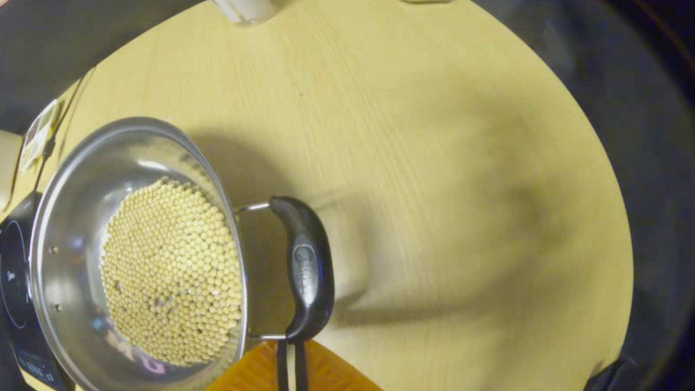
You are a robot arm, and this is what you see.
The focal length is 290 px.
How far is the pot at (x=74, y=255) from me, looking through this camera (inches)? Roughly is fine. Digits only.
7
Tell me the distance from the viewpoint to pixel (x=373, y=36). (in inches) Roughly is fine. Digits only.
10
Looking at this photo, is pixel (x=211, y=128) or pixel (x=152, y=236) farther from where the picture was taken?
pixel (x=211, y=128)
Does the camera see pixel (x=347, y=268) from a shorter distance than pixel (x=359, y=45)?
Yes
